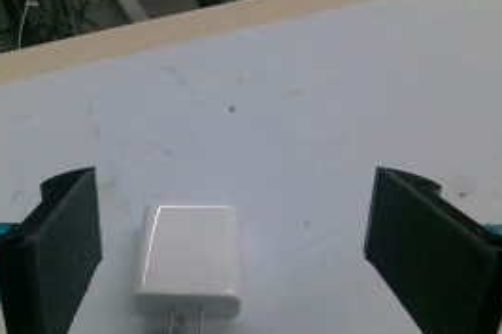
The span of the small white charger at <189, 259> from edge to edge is 0.05 m.
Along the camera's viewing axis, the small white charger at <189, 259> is 0.18 m out.
